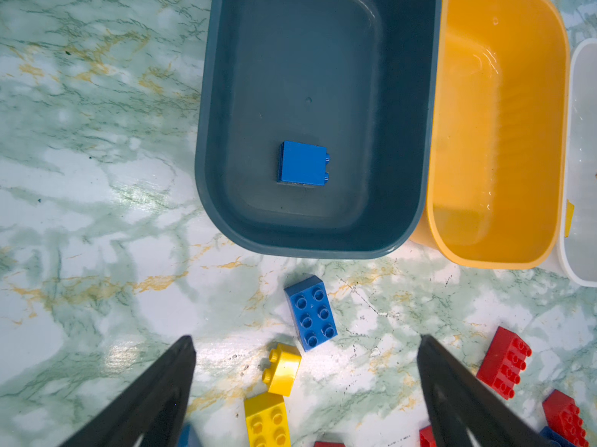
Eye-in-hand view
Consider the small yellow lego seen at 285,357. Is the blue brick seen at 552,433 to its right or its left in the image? right
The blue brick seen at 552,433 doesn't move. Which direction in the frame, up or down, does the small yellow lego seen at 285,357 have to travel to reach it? down
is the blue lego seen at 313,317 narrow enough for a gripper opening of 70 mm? Yes.
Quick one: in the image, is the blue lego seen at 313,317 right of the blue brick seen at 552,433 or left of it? left
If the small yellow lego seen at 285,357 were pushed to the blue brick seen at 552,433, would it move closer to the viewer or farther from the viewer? farther
